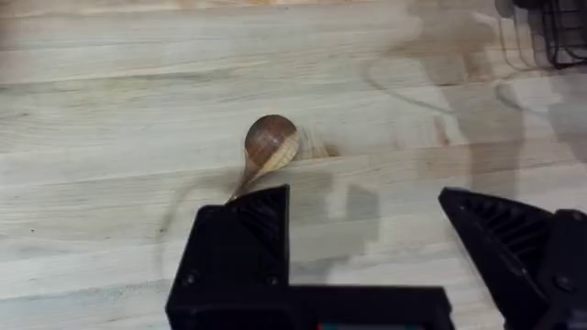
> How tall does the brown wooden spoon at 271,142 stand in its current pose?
24 millimetres
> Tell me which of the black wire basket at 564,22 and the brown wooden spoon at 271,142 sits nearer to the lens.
The brown wooden spoon
